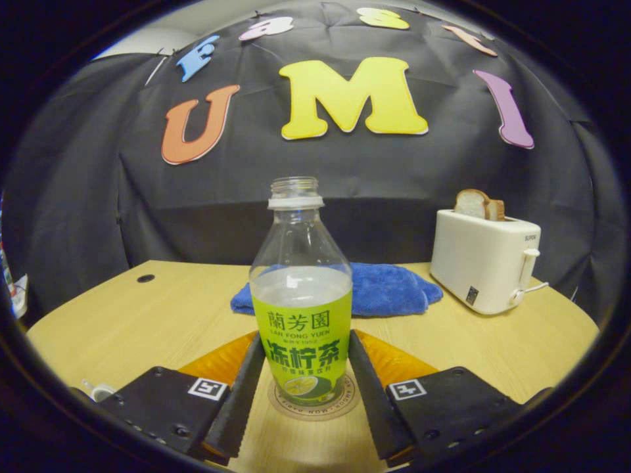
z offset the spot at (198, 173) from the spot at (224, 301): 20 cm
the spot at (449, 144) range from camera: 37 cm
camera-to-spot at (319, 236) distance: 11 cm
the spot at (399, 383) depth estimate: 6 cm
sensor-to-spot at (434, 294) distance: 32 cm
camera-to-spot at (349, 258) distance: 50 cm
